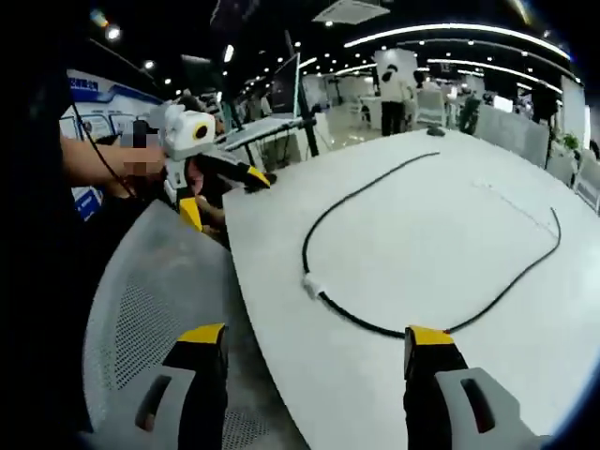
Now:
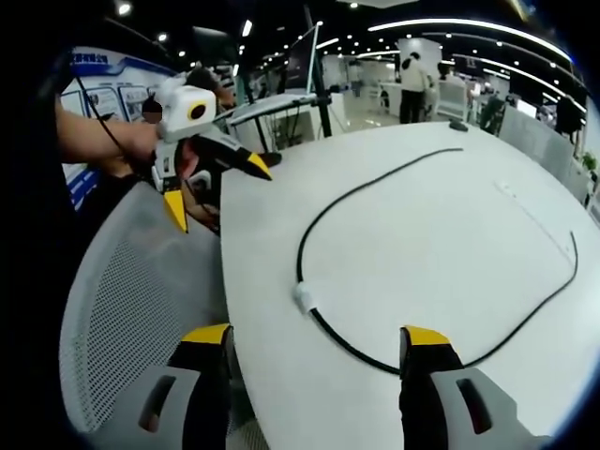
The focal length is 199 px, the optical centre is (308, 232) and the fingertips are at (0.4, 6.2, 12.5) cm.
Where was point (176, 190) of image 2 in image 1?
[191, 197]
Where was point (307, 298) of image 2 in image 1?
[315, 285]
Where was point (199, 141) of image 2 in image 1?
[202, 159]
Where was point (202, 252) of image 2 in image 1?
[213, 265]
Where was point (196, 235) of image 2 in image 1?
[207, 250]
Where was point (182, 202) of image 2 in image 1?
[196, 207]
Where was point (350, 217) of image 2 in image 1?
[344, 222]
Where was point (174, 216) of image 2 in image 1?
[191, 219]
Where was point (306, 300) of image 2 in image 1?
[314, 286]
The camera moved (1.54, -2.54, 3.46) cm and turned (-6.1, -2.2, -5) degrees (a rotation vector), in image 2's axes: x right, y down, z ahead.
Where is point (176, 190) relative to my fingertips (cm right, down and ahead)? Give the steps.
In image 1: (191, 197)
Lens distortion: too large to triangulate
Estimated depth ≈ 18.5 cm
Right of the camera ≈ -14.9 cm
Down from the camera ≈ -4.7 cm
Offset = (right, down, depth) − fingertips = (-14.9, -4.7, 18.5) − (0.4, 6.2, 12.5) = (-15.3, -10.9, 6.0) cm
Is that point where the fingertips would close? no
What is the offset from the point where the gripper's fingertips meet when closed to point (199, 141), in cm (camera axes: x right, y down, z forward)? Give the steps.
In image 1: (202, 159)
Lens distortion: too large to triangulate
Estimated depth ≈ 22.6 cm
Right of the camera ≈ -15.3 cm
Down from the camera ≈ -12.8 cm
Offset = (right, down, depth) − fingertips = (-15.3, -12.8, 22.6) − (0.4, 6.2, 12.5) = (-15.7, -19.0, 10.1) cm
Is that point where the fingertips would close? no
